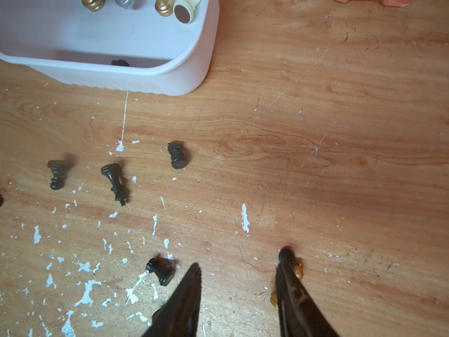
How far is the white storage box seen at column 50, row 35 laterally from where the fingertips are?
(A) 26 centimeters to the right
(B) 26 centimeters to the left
B
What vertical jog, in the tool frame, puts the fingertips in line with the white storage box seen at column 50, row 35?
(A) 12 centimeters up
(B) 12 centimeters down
A
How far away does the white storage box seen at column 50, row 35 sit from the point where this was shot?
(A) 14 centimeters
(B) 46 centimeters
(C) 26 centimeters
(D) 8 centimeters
C
